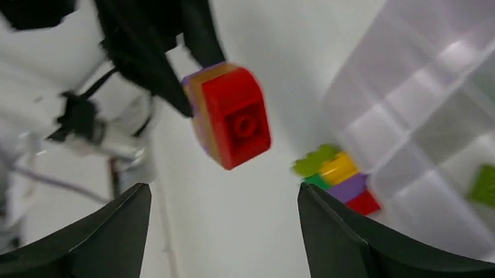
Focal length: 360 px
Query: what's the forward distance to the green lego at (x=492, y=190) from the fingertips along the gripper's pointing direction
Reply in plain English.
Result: Roughly 2.8 inches.
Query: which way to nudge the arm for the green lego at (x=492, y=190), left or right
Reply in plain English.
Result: Going by the photo, right.
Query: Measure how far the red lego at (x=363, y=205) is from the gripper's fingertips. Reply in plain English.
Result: Around 9.1 inches to the red lego at (x=363, y=205).
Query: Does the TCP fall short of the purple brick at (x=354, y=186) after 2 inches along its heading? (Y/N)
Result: Y
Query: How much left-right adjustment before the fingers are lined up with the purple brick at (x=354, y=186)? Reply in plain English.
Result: About 4.8 inches right.
